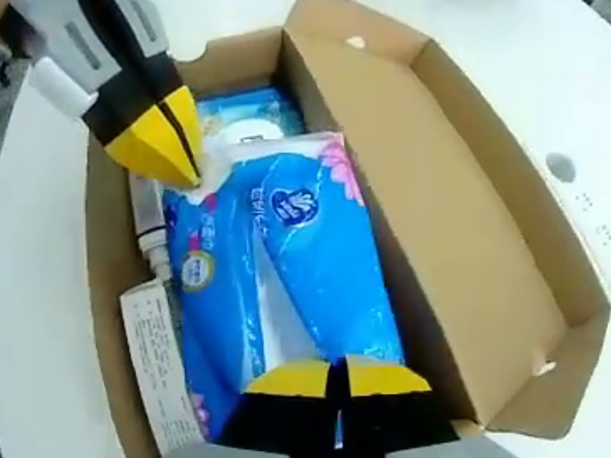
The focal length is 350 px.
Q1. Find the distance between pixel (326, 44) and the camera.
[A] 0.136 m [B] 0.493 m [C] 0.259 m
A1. C

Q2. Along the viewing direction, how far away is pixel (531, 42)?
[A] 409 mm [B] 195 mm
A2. A

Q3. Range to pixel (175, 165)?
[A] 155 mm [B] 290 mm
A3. A

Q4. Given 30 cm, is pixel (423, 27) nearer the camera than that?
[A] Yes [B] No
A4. B

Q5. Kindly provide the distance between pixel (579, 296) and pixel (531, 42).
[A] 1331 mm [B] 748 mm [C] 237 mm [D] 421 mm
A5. D

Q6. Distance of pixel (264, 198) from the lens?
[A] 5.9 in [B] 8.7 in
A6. A

